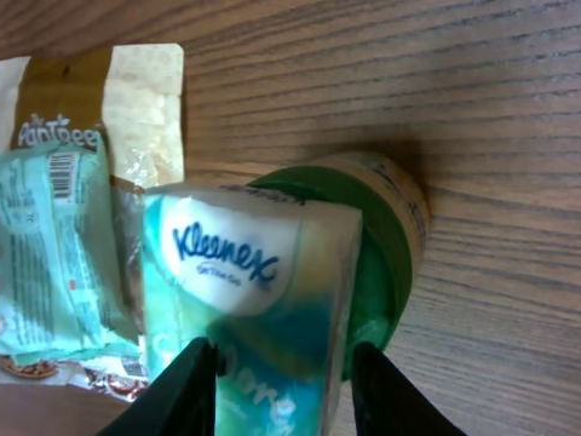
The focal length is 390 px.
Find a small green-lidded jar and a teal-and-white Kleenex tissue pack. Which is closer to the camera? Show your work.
Small green-lidded jar: at (355, 179), depth ≈ 12.0 cm
Teal-and-white Kleenex tissue pack: at (251, 250), depth ≈ 8.4 cm
Depths: 8.4 < 12.0
Answer: teal-and-white Kleenex tissue pack
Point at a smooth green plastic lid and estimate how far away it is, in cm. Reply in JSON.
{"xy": [320, 183], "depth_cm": 11.4}
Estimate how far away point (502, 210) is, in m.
0.164
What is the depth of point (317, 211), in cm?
9.0
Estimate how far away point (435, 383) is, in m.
0.195
